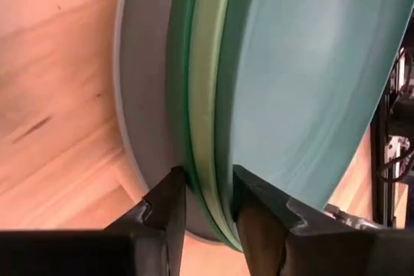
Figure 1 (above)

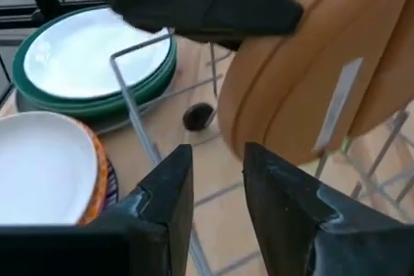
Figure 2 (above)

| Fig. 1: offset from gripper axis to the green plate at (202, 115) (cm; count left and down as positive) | (0, -3) |
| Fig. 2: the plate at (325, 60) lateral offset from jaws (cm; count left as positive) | -5 |
